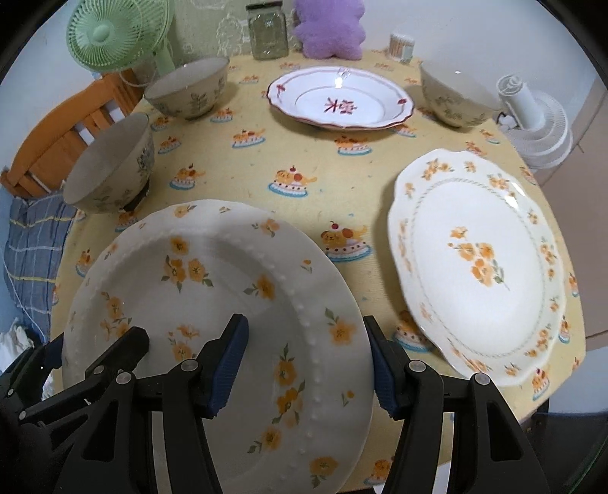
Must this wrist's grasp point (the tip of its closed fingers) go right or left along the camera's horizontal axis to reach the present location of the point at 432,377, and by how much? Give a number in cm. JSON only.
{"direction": "right", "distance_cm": 4.5}

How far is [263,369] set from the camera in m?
0.12

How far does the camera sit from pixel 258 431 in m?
0.10

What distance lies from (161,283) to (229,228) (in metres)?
0.06

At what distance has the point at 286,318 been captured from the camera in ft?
0.36

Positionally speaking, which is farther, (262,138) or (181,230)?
(262,138)

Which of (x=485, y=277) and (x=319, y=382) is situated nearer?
(x=319, y=382)

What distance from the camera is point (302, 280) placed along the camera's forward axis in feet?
0.36

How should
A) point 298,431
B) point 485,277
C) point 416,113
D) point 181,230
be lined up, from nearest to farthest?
point 298,431 < point 181,230 < point 485,277 < point 416,113

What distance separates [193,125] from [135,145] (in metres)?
0.14

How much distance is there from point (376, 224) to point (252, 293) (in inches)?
4.63

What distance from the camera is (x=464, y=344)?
130 millimetres

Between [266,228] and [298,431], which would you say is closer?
[298,431]

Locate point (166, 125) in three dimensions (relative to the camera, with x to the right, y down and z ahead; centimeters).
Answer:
(-20.5, -20.4, 26.7)

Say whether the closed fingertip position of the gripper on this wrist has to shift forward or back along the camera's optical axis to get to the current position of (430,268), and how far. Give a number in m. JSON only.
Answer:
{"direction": "forward", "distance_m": 0.032}

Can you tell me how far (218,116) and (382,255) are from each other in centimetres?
27.4

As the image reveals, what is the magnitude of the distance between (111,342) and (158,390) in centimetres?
10.2

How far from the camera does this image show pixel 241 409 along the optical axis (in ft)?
0.37

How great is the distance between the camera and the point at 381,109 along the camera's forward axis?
0.24m

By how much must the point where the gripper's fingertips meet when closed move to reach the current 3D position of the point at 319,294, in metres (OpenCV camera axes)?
(0.006, -0.021, -0.024)

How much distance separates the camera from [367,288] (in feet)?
0.55

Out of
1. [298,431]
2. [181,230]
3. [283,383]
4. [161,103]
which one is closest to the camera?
[298,431]

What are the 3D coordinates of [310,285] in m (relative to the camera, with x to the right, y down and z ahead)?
(0.004, 0.012, 0.107)

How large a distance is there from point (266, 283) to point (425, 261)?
122 mm

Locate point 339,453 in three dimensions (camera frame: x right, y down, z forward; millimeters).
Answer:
(15, 79, 71)

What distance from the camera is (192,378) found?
0.218ft

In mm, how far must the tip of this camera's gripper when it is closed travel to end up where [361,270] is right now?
67
